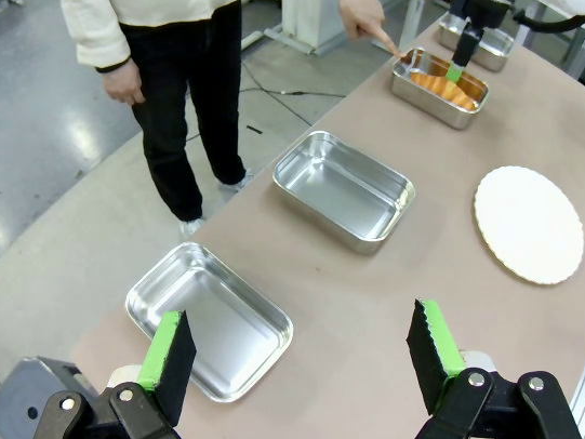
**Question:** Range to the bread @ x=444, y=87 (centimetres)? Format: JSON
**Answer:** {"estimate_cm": 67.3}

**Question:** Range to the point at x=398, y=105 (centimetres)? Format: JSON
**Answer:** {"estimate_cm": 70.4}

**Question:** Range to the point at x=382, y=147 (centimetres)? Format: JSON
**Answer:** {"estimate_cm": 64.6}

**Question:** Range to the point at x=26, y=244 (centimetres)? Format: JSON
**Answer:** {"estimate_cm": 152.4}

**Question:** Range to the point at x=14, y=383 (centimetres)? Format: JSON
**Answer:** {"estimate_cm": 78.8}

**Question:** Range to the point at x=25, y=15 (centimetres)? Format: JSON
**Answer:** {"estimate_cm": 266.7}

